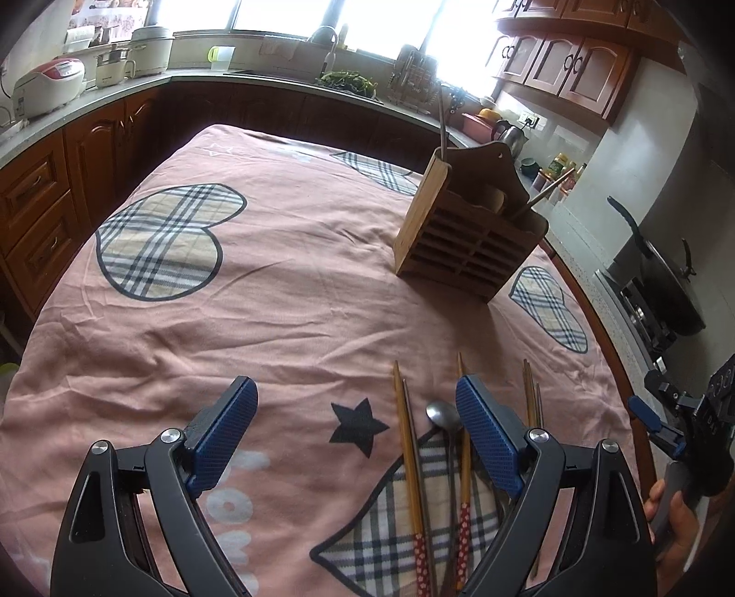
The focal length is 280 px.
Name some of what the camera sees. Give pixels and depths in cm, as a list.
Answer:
- table (285,303): 24.0 cm

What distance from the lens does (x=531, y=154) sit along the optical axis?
4.011 ft

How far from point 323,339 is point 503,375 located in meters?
0.195

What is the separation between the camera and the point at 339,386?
204 millimetres

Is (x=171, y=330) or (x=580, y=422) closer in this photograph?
(x=171, y=330)

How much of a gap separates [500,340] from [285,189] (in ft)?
1.139

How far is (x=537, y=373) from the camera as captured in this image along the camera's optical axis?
28.5 centimetres

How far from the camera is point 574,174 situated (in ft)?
2.988

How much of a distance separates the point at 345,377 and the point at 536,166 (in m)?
1.548

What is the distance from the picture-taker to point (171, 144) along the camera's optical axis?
3.529ft

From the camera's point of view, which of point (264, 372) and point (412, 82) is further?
point (412, 82)

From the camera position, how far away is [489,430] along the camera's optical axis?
0.263 feet

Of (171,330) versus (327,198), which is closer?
(171,330)

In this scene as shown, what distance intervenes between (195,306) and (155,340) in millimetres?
45

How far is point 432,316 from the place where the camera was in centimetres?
29.2

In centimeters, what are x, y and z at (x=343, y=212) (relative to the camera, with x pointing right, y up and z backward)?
(-1.4, 12.0, -37.2)

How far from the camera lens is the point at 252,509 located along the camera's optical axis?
12.9 centimetres

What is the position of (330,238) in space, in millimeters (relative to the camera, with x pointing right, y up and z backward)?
(-28, 74, -325)
